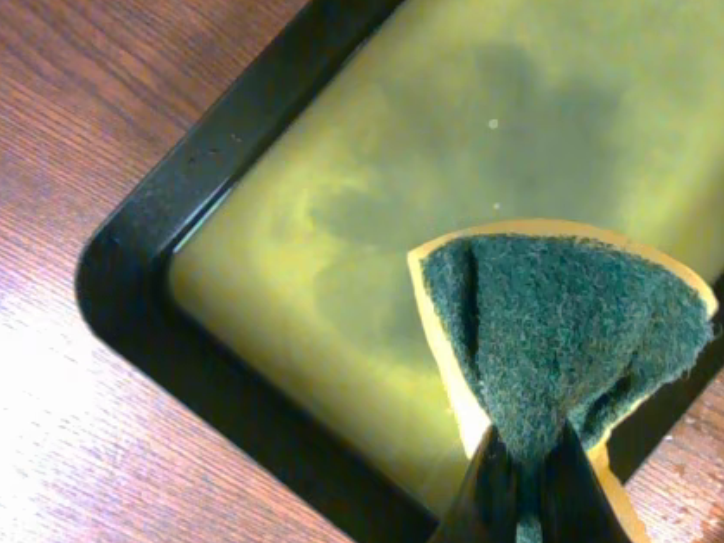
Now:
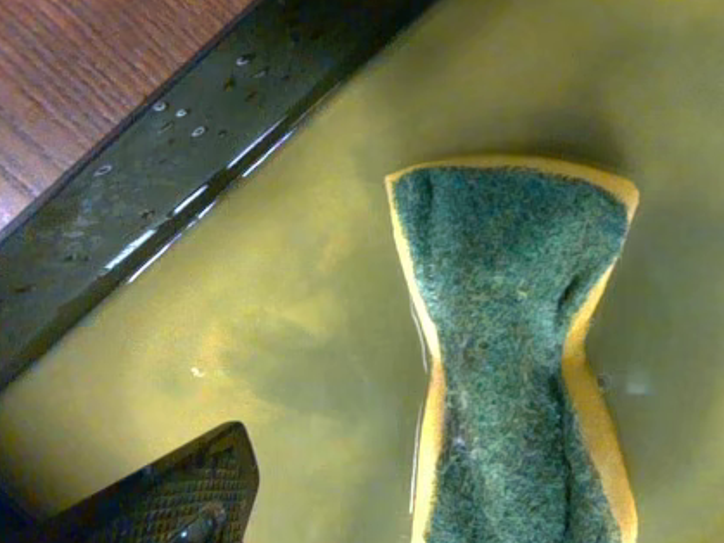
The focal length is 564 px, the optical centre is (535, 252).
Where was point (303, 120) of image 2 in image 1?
[346, 64]
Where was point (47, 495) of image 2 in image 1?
[204, 316]
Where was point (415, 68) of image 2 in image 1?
[408, 28]
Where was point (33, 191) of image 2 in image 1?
[189, 125]
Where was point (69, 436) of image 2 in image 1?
[216, 275]
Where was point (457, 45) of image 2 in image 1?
[431, 13]
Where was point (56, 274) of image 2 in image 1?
[222, 147]
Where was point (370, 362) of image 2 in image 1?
[400, 206]
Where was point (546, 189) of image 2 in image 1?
moved
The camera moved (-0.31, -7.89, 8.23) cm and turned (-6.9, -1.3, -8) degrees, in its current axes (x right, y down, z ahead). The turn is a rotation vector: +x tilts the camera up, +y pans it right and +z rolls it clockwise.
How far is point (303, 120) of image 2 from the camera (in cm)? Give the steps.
In image 1: (346, 64)
Lens distortion: small
Corrected for the turn = (346, 64) rotated by (6.9, 1.3, 8) degrees = (385, -38)
Parallax in y = -38 - 120 = -158 px
Pixels from centre = -38 - 252 = -290 px
Depth = (focal length * move down - pixels from centre * move ahead) / parallax = (564 * (-7.89) - (-290) * 8.23) / (-158) = (-4449.96 - (-2386.7)) / (-158) = -2063.26 / (-158) = 13.1 cm
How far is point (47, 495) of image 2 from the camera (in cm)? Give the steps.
In image 1: (204, 316)
Lens distortion: small
Corrected for the turn = (204, 316) rotated by (6.9, 1.3, 8) degrees = (221, 203)
Parallax in y = 203 - 495 = -292 px
Pixels from centre = 203 - 252 = -49 px
Depth = (focal length * move down - pixels from centre * move ahead) / parallax = (564 * (-7.89) - (-49) * 8.23) / (-292) = (-4449.96 - (-403.27)) / (-292) = -4046.69 / (-292) = 13.9 cm
